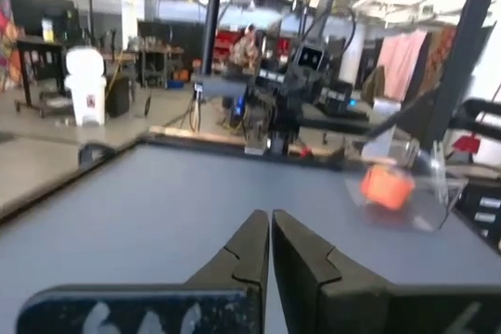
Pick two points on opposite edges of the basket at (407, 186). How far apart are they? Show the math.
Real size ≈ 22.6 cm
Opposite edges: (345, 180), (461, 190)
Size in pixels = √((461 − 345)² + (190 − 180)²) = 116 px
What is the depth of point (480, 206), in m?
0.768
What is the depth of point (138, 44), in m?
5.246
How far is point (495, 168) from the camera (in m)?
0.856
